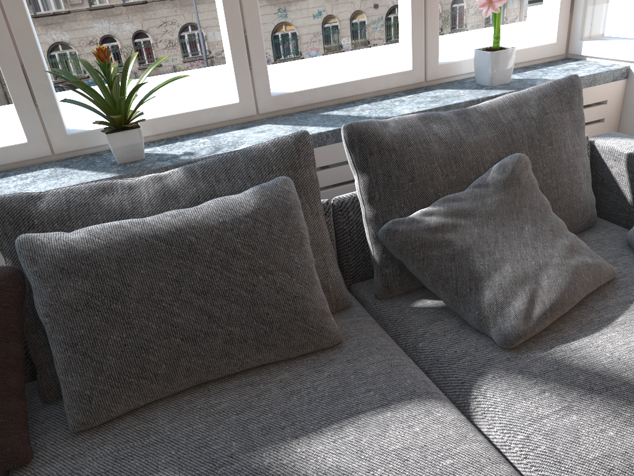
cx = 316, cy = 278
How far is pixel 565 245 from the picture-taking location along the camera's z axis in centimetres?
144

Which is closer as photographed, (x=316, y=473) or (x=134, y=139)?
(x=316, y=473)

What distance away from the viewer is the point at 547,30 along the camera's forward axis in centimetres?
2680

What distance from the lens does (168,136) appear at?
1877 mm

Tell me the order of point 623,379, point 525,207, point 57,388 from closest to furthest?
point 623,379, point 57,388, point 525,207

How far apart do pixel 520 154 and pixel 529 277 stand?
401 mm

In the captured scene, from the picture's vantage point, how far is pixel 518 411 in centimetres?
114

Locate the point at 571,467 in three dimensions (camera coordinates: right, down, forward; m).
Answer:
(0.47, 0.35, 1.02)

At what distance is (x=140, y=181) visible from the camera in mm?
1369

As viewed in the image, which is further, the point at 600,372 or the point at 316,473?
the point at 600,372

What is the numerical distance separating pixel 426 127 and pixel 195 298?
2.71 feet

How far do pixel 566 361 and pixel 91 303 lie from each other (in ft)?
3.46

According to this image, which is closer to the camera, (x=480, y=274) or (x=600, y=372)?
(x=600, y=372)

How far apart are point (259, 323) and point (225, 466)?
1.09 ft

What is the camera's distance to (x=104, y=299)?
1177 mm

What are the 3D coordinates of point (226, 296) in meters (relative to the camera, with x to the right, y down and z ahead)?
(-0.21, 0.04, 1.25)

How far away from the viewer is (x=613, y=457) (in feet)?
3.35

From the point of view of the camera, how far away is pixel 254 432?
114cm

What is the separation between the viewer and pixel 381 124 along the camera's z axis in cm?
153

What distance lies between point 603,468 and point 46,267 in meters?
1.18

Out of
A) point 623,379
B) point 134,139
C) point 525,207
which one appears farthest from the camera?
point 134,139

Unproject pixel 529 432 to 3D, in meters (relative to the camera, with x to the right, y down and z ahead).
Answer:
(0.42, 0.31, 1.09)

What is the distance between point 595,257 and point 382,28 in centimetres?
5009
